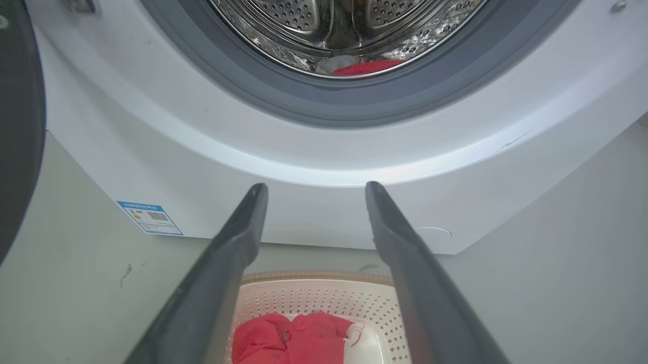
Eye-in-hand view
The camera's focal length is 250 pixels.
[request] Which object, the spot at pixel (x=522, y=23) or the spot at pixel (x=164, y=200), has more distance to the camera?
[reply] The spot at pixel (x=164, y=200)
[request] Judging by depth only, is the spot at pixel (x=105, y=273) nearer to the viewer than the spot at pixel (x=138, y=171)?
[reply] Nope
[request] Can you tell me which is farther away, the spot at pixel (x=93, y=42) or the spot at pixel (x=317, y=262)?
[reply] The spot at pixel (x=317, y=262)
